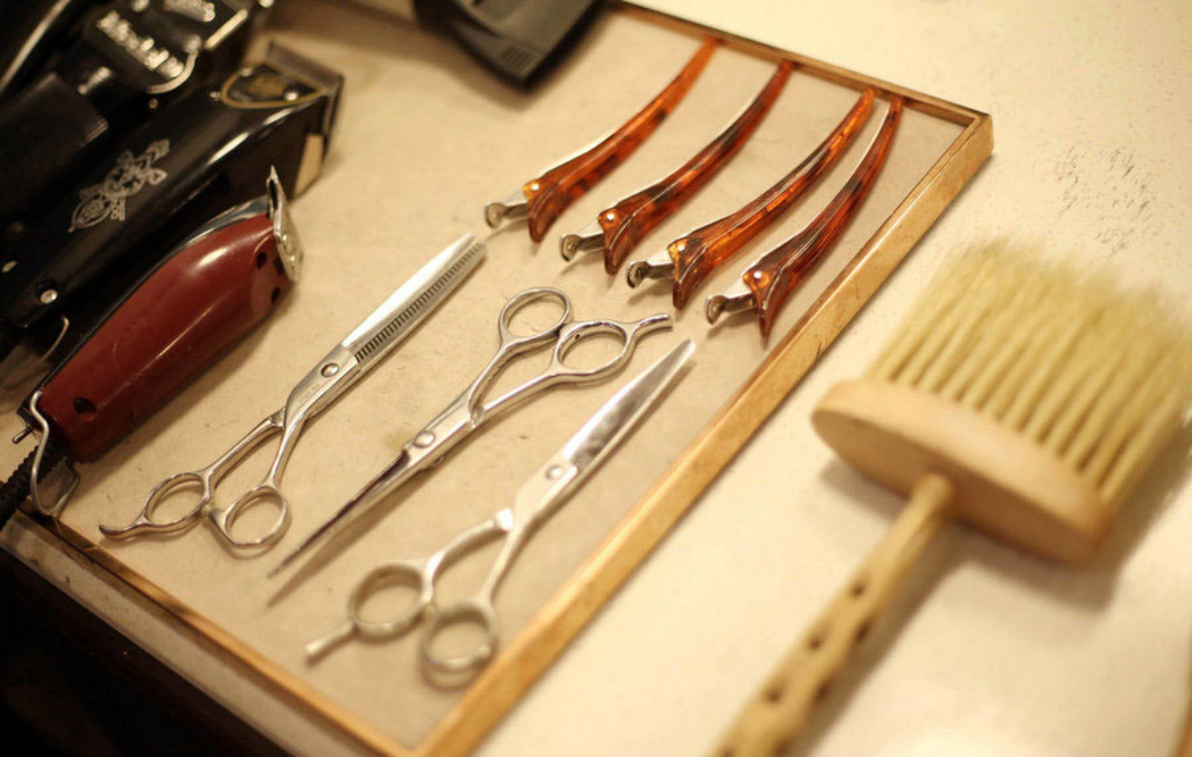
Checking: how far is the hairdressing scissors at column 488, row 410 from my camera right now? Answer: 49.2 cm.
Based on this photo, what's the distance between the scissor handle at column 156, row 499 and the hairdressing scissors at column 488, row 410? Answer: 11.4 cm.
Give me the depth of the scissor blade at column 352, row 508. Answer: 47.2 cm.
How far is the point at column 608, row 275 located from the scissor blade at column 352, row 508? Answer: 12.6 cm.
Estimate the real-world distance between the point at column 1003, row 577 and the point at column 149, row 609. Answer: 26.6 cm.
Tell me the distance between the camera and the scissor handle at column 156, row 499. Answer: 49.7 cm.
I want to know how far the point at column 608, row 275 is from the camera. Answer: 52.9 cm.
